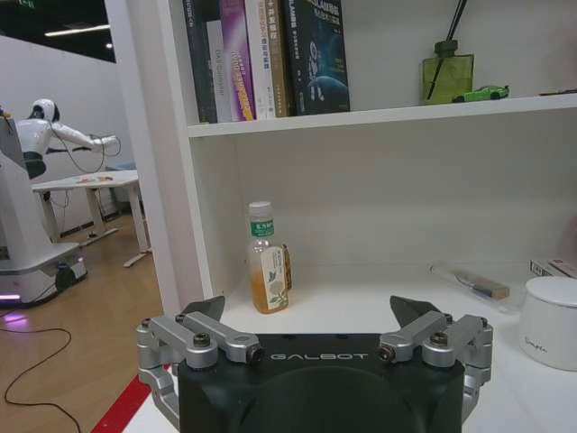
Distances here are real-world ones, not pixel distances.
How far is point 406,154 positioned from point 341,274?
29.0 centimetres

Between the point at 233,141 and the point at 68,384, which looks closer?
the point at 233,141

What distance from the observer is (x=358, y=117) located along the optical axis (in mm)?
510

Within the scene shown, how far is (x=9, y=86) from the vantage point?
353.4cm

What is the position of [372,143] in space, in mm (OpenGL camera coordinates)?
(173, 161, -743)

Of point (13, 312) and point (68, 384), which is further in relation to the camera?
point (13, 312)

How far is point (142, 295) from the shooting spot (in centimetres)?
245.8

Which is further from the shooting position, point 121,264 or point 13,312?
point 121,264

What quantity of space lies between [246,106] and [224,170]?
158 millimetres

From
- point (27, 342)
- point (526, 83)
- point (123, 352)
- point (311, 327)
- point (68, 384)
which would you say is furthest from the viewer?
point (27, 342)

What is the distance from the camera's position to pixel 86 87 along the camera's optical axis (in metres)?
4.53

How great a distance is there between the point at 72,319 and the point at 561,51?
2.60m

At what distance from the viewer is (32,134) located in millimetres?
2555

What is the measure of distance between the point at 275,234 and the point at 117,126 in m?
5.11

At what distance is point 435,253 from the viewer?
30.85 inches

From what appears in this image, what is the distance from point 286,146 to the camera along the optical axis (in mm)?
774

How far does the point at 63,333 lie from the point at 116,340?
0.38 meters

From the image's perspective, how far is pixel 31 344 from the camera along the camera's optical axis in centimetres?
196.7

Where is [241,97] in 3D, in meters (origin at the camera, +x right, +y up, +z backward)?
(-0.083, 0.206, -0.594)

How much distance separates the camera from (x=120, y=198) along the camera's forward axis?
16.248 feet

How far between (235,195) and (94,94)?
16.012ft

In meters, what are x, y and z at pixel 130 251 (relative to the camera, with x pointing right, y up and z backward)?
(-1.564, -0.301, -3.430)

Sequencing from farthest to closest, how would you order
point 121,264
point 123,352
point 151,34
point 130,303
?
point 121,264
point 130,303
point 123,352
point 151,34
